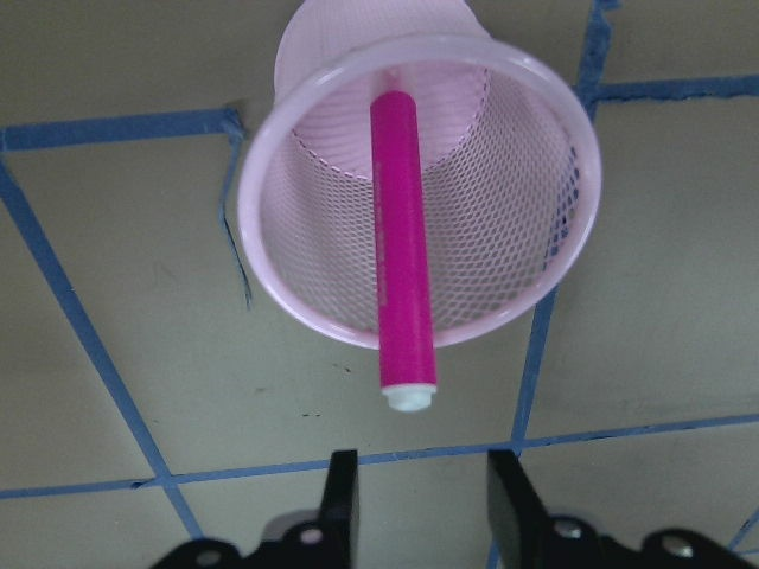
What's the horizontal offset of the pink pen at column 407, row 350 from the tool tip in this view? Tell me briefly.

Maybe 0.5 cm to the left.

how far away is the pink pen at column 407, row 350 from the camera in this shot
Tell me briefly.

14.8 cm, roughly.

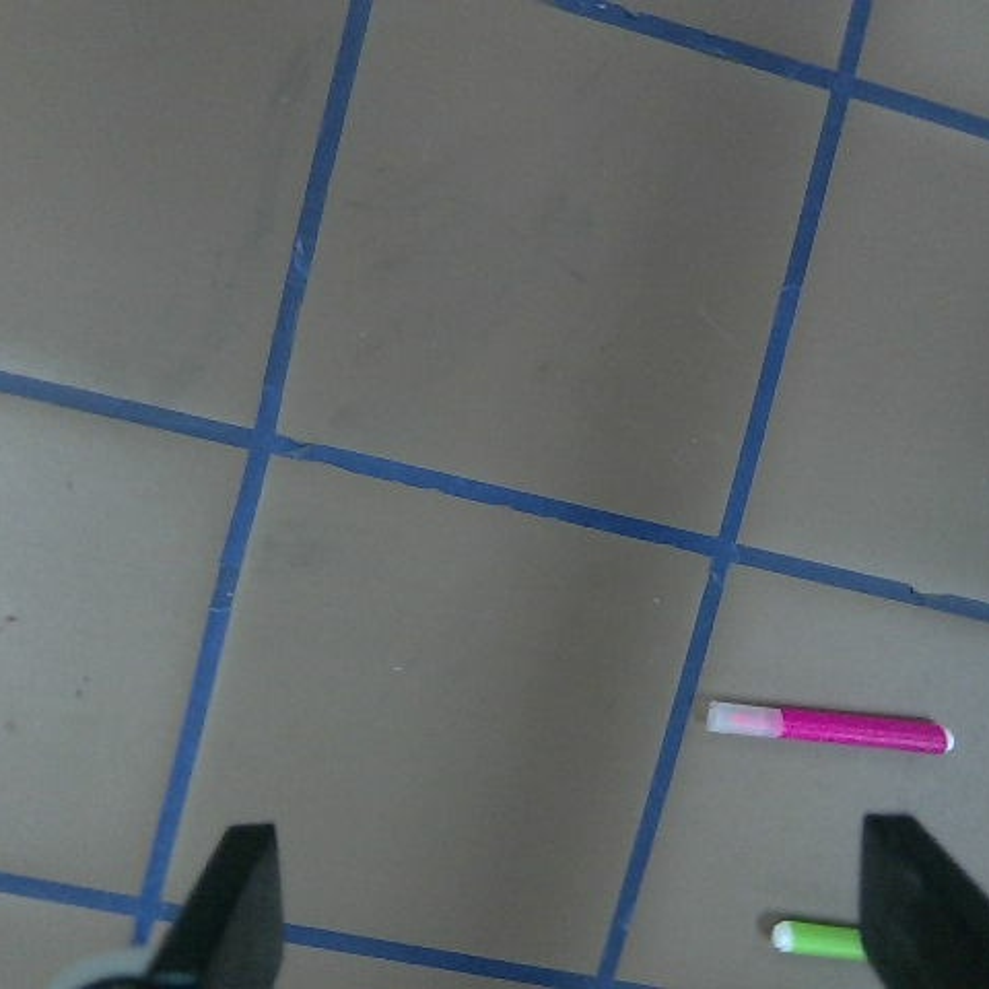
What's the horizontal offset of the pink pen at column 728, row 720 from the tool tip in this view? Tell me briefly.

Maybe 10.8 cm to the right.

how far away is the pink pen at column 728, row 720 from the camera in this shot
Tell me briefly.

49.4 cm, roughly.

